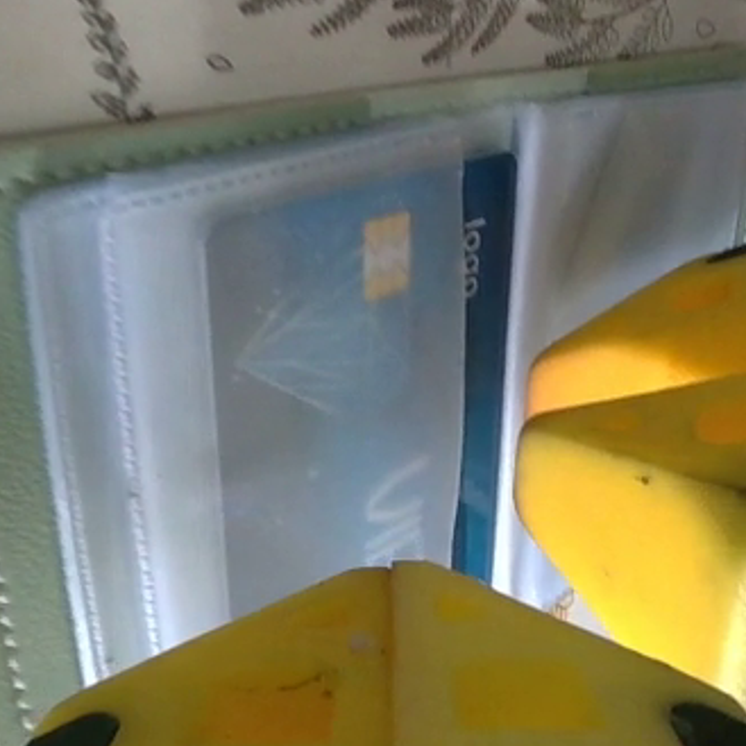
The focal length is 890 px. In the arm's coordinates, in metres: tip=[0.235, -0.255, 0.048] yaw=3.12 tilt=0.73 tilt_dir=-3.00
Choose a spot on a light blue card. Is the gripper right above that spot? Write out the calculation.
Light blue card: at (325, 400)
Where the gripper would land: (244, 499)
Gap right in the image ~ 0.013 m
Gap up in the image ~ 0.010 m
Image right, in the arm's axes = (cos(yaw), sin(yaw)) = (cos(3.12), sin(3.12)) = (-1.000, 0.022)
Image up, in the arm's axes = (-sin(yaw), cos(yaw)) = (-0.022, -1.000)
Move = gap right * image right + gap up * image up = 0.013 * (-1.000, 0.022) + 0.010 * (-0.022, -1.000) = (-0.013, -0.010) m
New position = tip + move = (0.235, -0.255) + (-0.013, -0.010) = (0.222, -0.265) m
Length of the move = sqrt((-0.013)**2 + (-0.010)**2) = 0.016 m
Lined up (within 0.02 m)? 0.016 < 0.02, so yes
